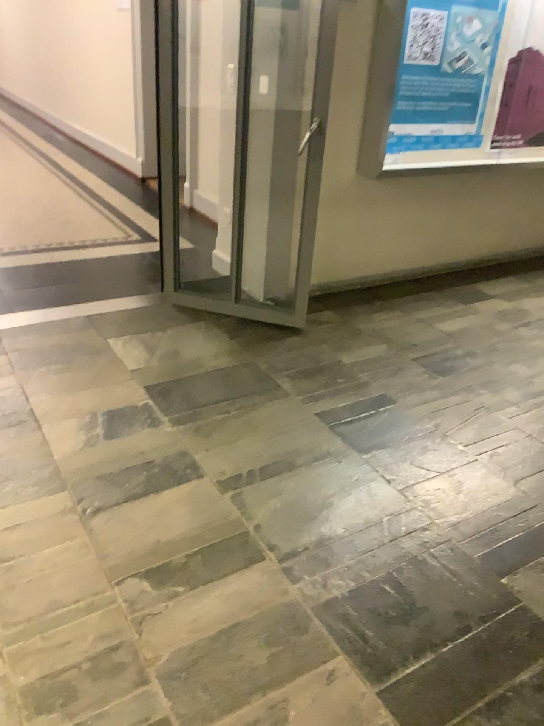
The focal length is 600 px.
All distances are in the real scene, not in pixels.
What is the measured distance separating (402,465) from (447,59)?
2.52m

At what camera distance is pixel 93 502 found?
2.02 metres

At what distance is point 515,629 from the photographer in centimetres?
170

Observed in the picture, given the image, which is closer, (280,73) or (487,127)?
(280,73)

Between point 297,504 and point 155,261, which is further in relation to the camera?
point 155,261

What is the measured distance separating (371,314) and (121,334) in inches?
57.8

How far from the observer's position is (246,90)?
289 cm

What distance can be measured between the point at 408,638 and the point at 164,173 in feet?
9.02

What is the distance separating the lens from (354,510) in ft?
6.81

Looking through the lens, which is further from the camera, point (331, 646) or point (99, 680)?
point (331, 646)

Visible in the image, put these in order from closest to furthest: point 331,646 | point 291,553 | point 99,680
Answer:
1. point 99,680
2. point 331,646
3. point 291,553

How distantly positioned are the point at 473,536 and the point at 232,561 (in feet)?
2.65

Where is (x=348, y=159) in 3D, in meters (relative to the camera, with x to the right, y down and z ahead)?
(0.44, -1.12, 3.45)

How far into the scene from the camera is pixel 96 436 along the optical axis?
233 cm

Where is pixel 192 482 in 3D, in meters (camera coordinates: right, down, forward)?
(-0.28, 0.45, 2.14)

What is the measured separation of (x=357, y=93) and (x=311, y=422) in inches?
74.0

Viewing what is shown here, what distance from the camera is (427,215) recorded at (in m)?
4.06

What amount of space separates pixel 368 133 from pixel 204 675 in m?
2.88

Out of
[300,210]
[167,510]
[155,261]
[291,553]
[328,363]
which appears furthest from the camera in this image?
[155,261]

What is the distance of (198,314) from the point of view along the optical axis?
3.40 meters

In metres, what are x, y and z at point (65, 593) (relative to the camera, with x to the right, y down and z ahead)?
(-0.58, 0.66, 1.69)

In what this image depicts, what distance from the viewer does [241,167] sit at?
10.0 feet

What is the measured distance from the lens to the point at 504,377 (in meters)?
2.99
